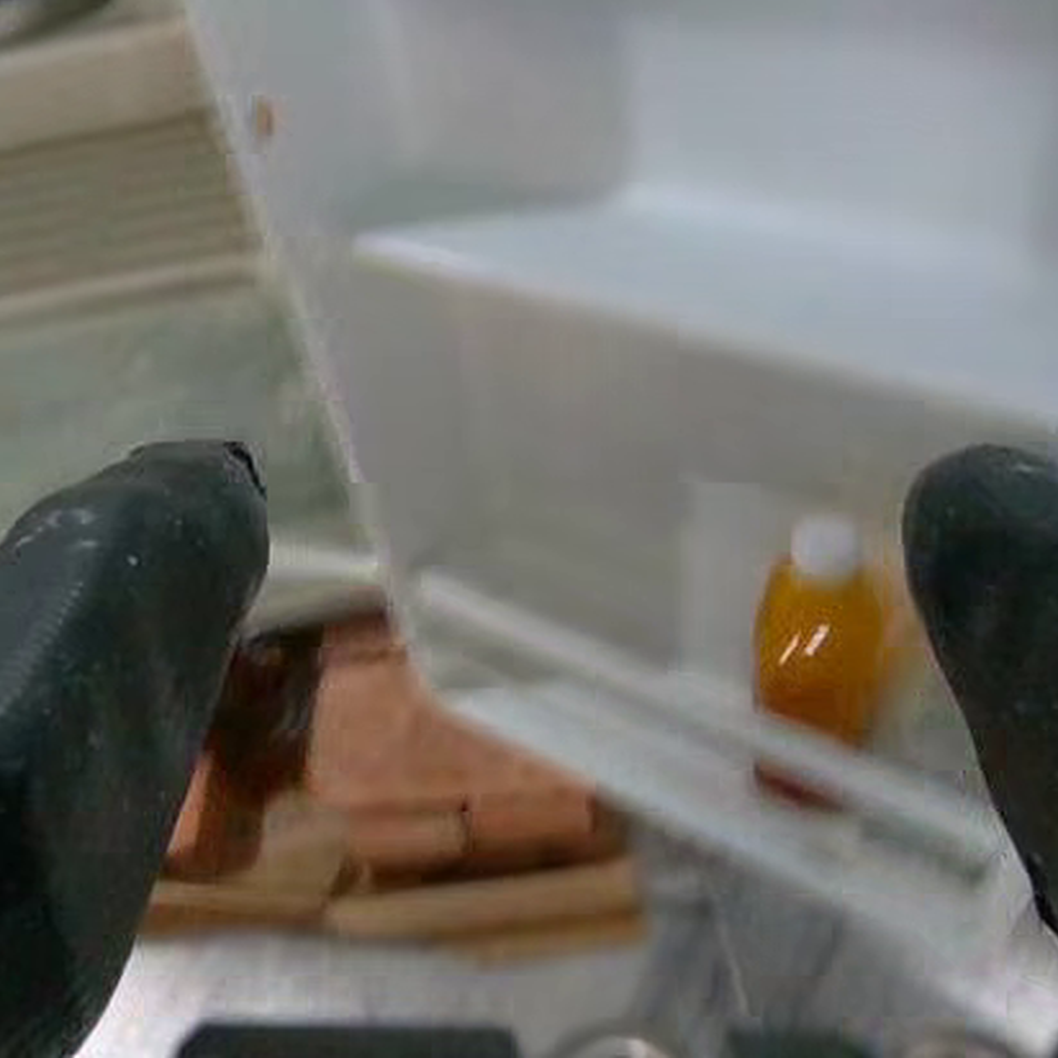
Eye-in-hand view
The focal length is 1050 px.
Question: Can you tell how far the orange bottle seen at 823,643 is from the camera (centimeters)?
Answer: 45.7 cm.

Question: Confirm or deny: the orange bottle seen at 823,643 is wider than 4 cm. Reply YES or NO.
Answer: YES.

